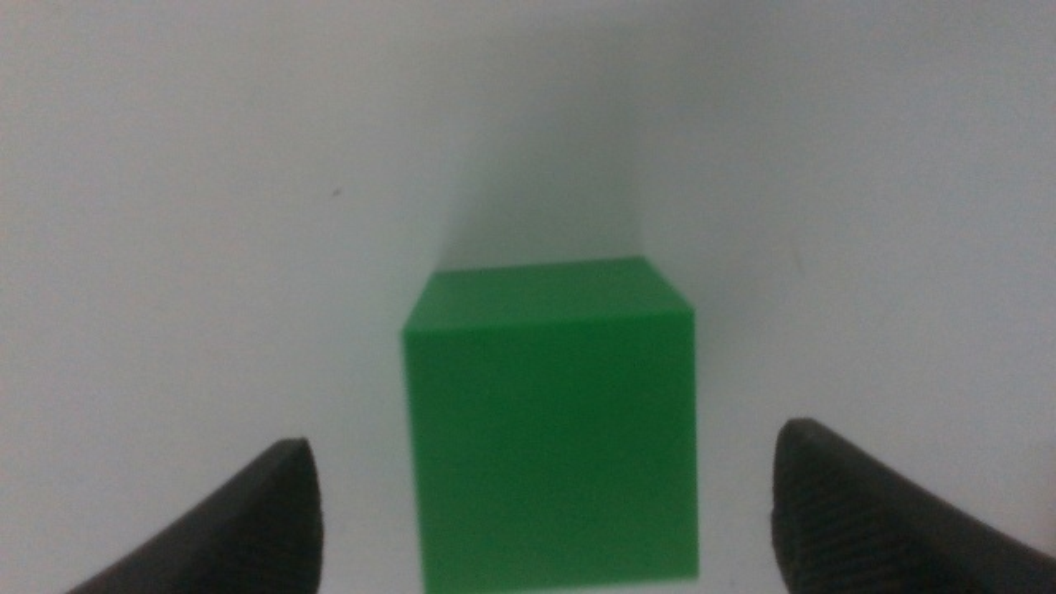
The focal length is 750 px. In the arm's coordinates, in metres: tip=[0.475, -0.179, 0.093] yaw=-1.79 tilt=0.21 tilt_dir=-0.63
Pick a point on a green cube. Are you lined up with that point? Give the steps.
Green cube: pixel (553, 424)
Where the gripper would land: (545, 468)
Offset right in the picture ≈ 0.002 m
Offset up in the picture ≈ 0.008 m
Picture right, in the arm's axes = (cos(yaw), sin(yaw)) = (cos(-1.79), sin(-1.79)) = (-0.217, -0.976)
Picture up, in the arm's axes = (-sin(yaw), cos(yaw)) = (0.976, -0.217)
Move = offset right * picture right + offset up * picture up = 0.002 * (-0.217, -0.976) + 0.008 * (0.976, -0.217) = (0.007, -0.004) m
Target = tip + move = (0.475, -0.179) + (0.007, -0.004) = (0.482, -0.183) m
Length of the move = sqrt(0.007^2 + (-0.004)^2) = 0.008 m
Lined up (within 0.02 m)? 0.008 < 0.02, so yes
